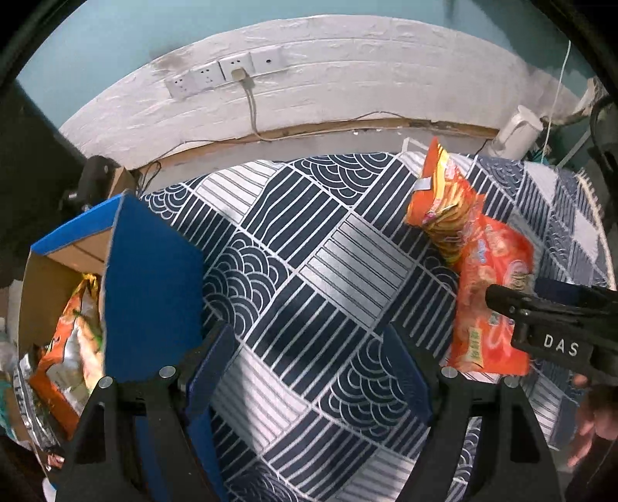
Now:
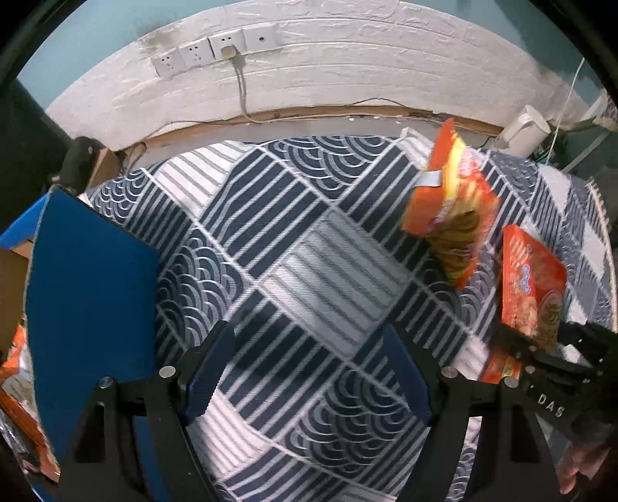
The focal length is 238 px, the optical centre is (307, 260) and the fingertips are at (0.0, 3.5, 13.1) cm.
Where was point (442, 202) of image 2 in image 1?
[433, 201]
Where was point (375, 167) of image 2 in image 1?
[382, 177]
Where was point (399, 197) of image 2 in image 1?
[402, 200]
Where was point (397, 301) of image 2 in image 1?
[406, 283]
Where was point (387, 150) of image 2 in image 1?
[391, 163]
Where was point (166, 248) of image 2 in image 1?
[211, 249]
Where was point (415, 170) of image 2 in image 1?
[413, 177]
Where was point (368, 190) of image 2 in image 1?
[377, 196]
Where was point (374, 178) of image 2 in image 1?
[382, 186]
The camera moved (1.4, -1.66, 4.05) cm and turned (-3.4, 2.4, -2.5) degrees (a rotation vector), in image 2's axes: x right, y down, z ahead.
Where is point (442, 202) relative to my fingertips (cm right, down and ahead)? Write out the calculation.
Match in image 1: (433, 201)
Lens distortion: too large to triangulate
Depth by eye ≈ 11.1 cm
Right of the camera ≈ 7.3 cm
Down from the camera ≈ -3.1 cm
Offset = (right, down, depth) − fingertips = (7.3, -3.1, 11.1) − (0.0, 3.5, 13.1) = (7.3, -6.6, -2.0) cm
Would closing now pinch that exact spot? no
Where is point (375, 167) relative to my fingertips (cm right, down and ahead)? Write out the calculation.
Match in image 1: (382, 177)
Lens distortion: small
Corrected for the turn = (382, 177) rotated by (3.4, -2.4, 2.5) degrees = (377, 165)
Parallax in x = 377 − 375 = 2 px, too small to triangulate
Depth by eye ≈ 15.7 cm
Right of the camera ≈ 4.9 cm
Down from the camera ≈ -6.7 cm
Offset = (right, down, depth) − fingertips = (4.9, -6.7, 15.7) − (0.0, 3.5, 13.1) = (4.9, -10.2, 2.6) cm
Would closing now pinch that exact spot? no
